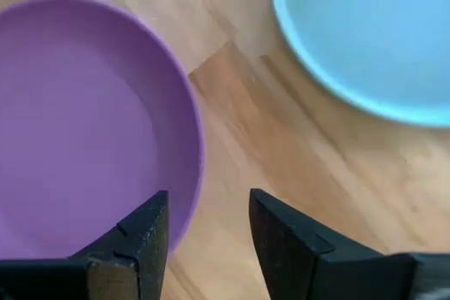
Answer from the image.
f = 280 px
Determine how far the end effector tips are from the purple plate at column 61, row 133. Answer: 140 millimetres.
